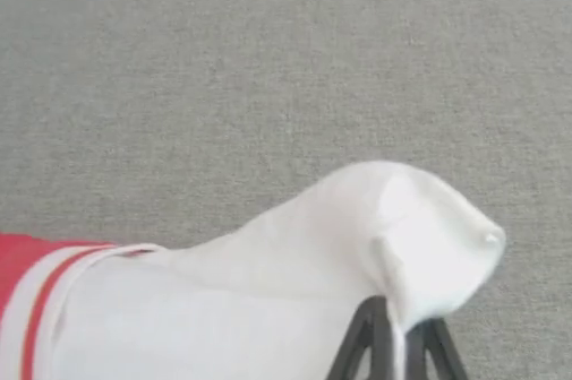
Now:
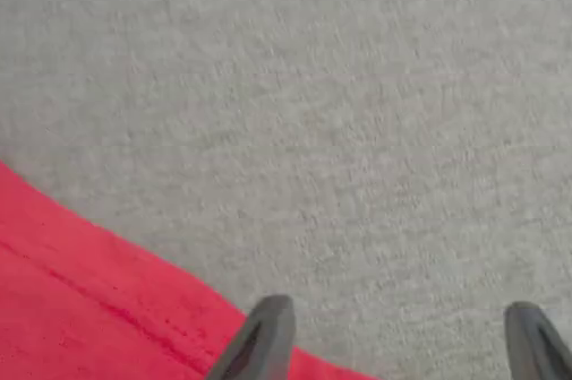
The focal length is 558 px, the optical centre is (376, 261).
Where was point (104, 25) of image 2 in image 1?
out of view
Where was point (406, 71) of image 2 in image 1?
out of view
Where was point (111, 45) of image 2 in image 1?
out of view
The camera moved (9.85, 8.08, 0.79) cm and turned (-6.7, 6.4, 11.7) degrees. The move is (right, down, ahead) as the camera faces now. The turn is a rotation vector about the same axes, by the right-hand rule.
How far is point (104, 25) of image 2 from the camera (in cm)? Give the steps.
Match in image 1: out of view, so can't triangulate
Depth ≈ 16.2 cm
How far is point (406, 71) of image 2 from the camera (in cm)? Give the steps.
Match in image 1: out of view, so can't triangulate
Depth ≈ 16.2 cm
